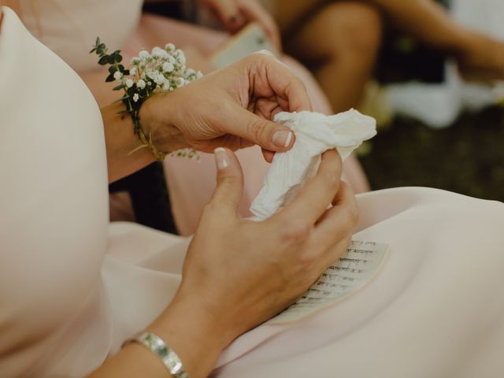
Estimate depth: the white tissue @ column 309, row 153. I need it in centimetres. 56.3 centimeters
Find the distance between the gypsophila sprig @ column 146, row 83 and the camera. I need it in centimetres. 64.3 centimeters
